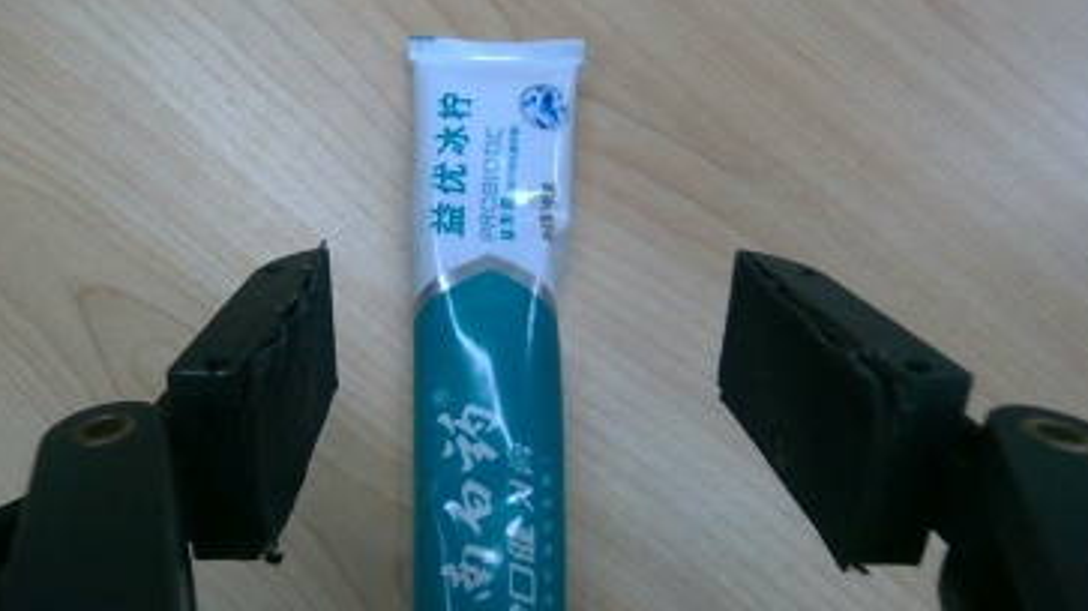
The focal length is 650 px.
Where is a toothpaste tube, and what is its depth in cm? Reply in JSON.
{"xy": [493, 85], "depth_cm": 16.2}
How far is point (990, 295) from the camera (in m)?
0.176
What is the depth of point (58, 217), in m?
0.157
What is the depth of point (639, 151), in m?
0.177
